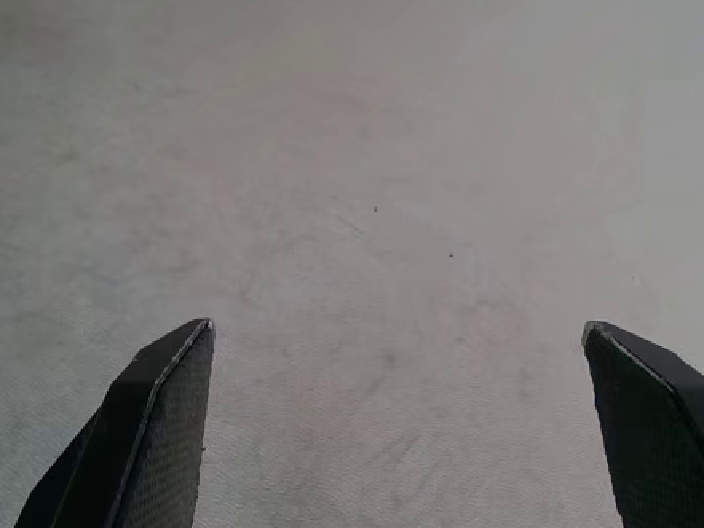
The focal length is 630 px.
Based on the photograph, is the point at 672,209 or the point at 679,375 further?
the point at 672,209

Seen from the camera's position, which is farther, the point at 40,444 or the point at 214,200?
the point at 214,200

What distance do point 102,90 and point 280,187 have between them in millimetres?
70

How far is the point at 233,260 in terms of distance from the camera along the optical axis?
180 mm

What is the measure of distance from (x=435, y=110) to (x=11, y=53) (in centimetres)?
14.9

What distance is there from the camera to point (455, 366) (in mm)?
176

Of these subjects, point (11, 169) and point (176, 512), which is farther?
point (11, 169)

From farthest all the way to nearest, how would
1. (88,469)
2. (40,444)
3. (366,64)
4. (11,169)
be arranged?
(366,64) > (11,169) > (40,444) > (88,469)

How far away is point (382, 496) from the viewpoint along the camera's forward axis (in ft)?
0.49

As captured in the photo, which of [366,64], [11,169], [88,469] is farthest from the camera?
[366,64]

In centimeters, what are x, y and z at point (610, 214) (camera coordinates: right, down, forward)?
(9.0, -1.7, 22.2)

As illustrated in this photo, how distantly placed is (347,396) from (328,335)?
0.02 m

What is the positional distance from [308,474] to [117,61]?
0.15 metres

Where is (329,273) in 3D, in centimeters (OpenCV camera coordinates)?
(-0.7, 0.3, 18.4)

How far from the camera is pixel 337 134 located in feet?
0.71

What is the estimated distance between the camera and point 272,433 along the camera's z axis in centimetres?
15.4

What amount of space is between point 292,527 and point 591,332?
0.265ft

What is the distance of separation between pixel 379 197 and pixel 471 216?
0.103 feet

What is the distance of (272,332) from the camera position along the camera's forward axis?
17.0 centimetres

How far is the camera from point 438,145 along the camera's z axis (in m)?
0.22

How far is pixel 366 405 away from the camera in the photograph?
0.16 meters

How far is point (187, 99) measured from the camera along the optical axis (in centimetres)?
21.2

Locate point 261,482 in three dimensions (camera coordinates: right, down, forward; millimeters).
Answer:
(-21, 51, 147)
